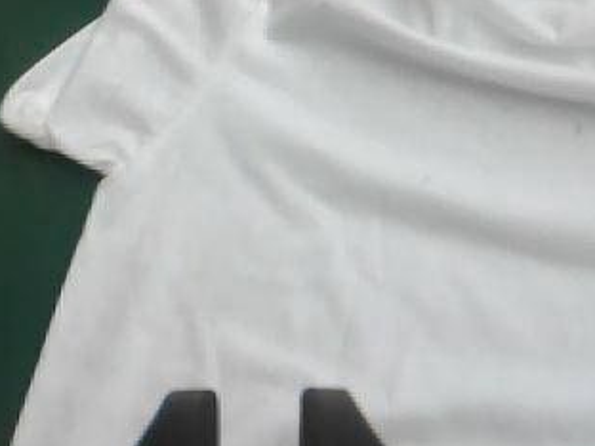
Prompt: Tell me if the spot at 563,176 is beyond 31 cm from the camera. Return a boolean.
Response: true

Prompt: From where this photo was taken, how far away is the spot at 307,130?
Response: 44.3 cm

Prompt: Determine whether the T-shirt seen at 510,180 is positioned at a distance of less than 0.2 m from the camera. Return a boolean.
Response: false

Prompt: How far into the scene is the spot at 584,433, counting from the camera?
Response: 40.3 cm

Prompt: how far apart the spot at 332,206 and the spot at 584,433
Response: 14.4 cm

